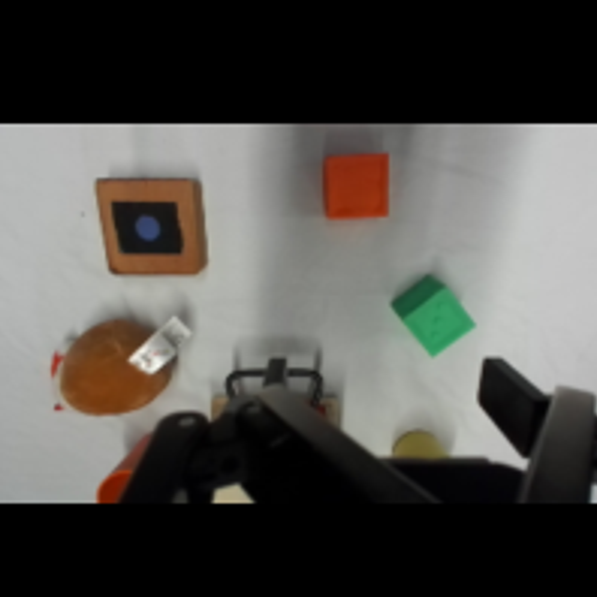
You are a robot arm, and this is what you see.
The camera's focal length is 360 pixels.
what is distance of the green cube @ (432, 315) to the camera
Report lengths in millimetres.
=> Around 369 millimetres.
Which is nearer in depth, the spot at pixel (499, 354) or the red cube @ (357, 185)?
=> The red cube @ (357, 185) is closest.
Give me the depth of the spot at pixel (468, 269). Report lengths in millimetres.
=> Roughly 409 millimetres from the viewpoint.
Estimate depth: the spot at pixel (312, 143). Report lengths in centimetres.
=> 37.9 centimetres from the camera.
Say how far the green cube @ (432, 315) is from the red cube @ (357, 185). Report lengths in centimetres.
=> roughly 15.0 centimetres
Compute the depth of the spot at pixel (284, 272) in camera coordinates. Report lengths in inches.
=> Close to 16.2 inches.
